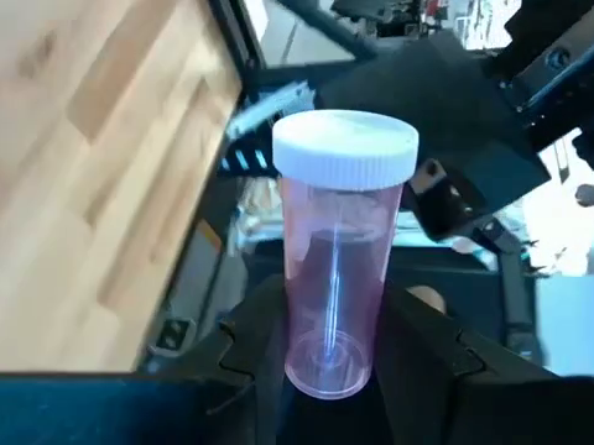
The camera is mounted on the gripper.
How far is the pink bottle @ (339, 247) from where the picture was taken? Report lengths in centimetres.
8.9 cm
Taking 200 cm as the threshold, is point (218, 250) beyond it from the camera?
Yes
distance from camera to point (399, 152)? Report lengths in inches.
3.0 in
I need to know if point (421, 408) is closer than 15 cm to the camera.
Yes
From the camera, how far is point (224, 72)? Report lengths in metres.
0.606 m
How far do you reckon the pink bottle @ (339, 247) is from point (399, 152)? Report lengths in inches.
1.0 in
